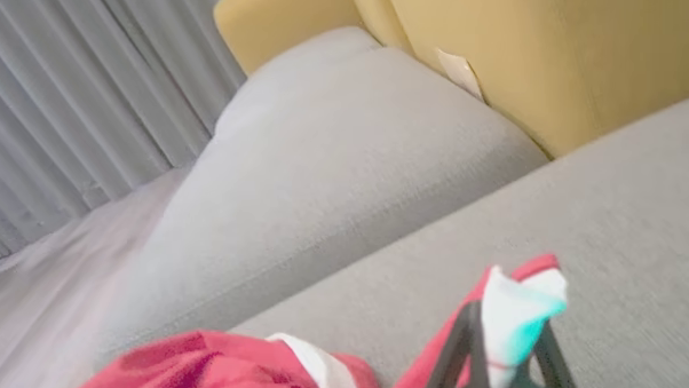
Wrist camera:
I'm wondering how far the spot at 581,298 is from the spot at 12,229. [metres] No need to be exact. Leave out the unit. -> 4.24
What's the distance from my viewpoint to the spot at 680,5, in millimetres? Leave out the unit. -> 476
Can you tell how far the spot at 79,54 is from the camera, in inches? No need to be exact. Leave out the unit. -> 144
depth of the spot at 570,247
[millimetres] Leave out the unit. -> 284
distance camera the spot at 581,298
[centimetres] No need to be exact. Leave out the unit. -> 24
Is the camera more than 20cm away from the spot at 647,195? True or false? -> True
